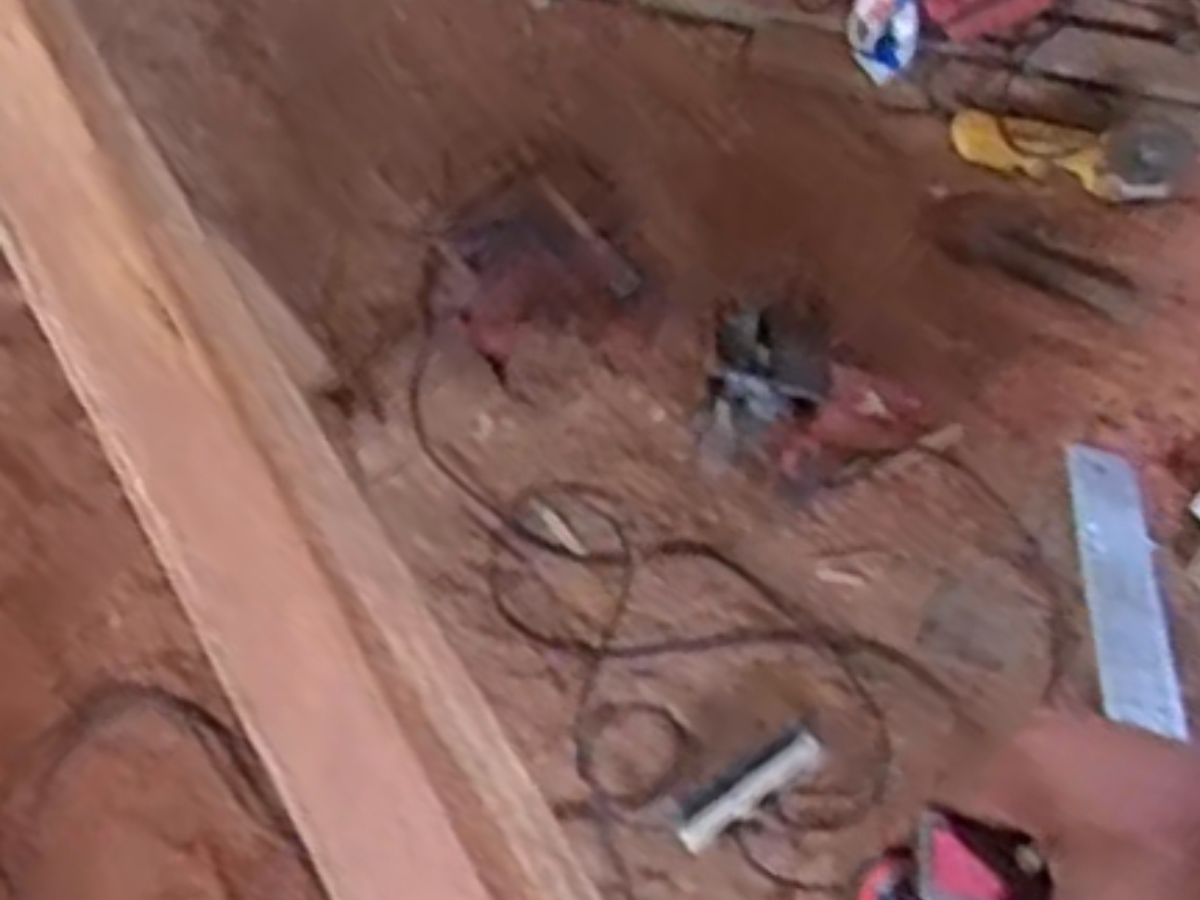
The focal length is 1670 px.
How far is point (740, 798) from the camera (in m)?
1.631
